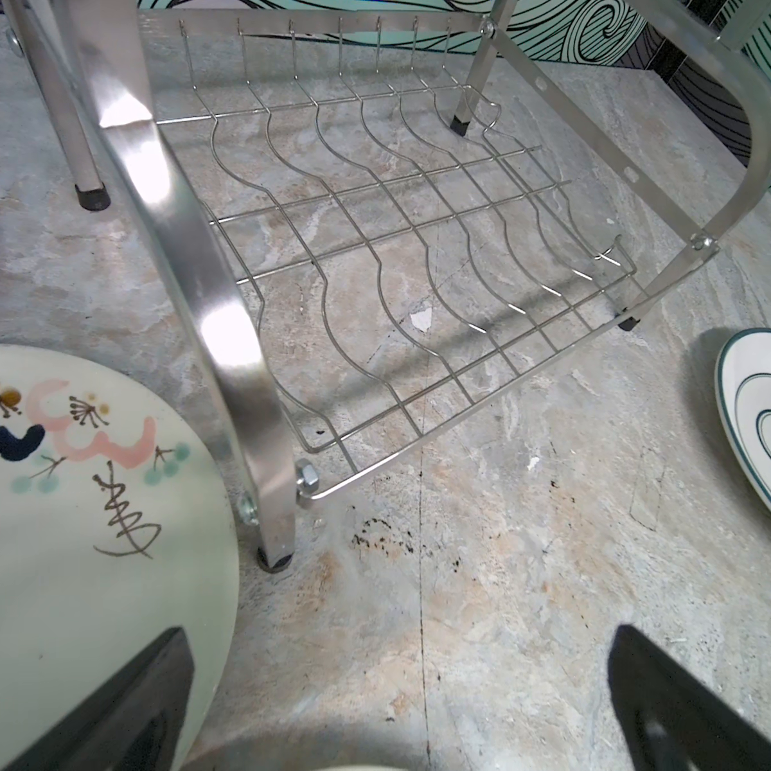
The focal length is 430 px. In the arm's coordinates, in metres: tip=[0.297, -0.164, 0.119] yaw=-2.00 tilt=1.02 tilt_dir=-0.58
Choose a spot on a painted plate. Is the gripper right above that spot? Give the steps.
Painted plate: at (12, 518)
Spot straight below the gripper: (331, 660)
Offset right in the image ≈ -0.133 m
Offset up in the image ≈ 0.046 m
Image right, in the arm's axes = (cos(yaw), sin(yaw)) = (cos(-2.00), sin(-2.00)) = (-0.416, -0.909)
Image up, in the arm's axes = (-sin(yaw), cos(yaw)) = (0.909, -0.416)
Move = offset right × image right + offset up × image up = -0.133 × (-0.416, -0.909) + 0.046 × (0.909, -0.416) = (0.097, 0.102) m
Target = tip + move = (0.297, -0.164) + (0.097, 0.102) = (0.394, -0.062) m
Length of the move = √(0.097² + 0.102²) = 0.141 m
Lined up (within 0.02 m)? 0.141 ≥ 0.02, so no
